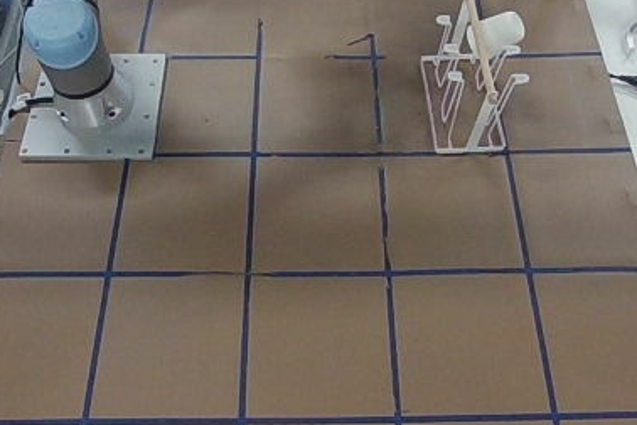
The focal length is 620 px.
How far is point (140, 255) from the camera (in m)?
1.082
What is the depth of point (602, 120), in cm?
120.7
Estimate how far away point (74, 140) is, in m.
1.184
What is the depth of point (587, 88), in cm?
125.1
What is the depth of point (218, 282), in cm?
105.5
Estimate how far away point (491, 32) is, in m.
1.136
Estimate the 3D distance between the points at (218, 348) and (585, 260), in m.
0.637
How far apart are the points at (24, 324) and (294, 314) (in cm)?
44.3
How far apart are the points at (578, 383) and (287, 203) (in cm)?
56.0
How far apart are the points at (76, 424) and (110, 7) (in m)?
0.872
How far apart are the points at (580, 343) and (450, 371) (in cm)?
21.8
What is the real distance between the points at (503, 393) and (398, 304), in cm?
20.8
